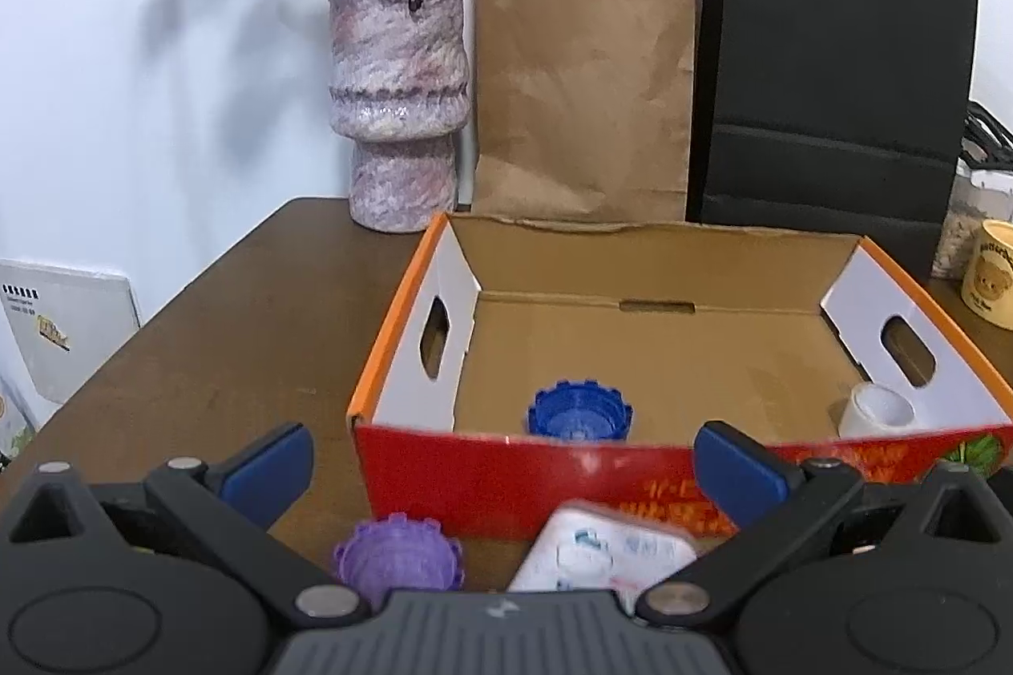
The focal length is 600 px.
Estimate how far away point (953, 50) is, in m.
0.396
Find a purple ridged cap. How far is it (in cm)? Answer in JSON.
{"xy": [399, 560], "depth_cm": 22.5}
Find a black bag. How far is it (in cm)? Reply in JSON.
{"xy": [834, 74], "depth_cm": 43.8}
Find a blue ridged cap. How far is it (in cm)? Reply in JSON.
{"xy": [579, 410], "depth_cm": 32.1}
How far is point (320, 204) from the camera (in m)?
0.642
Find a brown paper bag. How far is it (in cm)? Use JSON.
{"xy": [583, 90], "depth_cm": 52.6}
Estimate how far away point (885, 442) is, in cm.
21.4
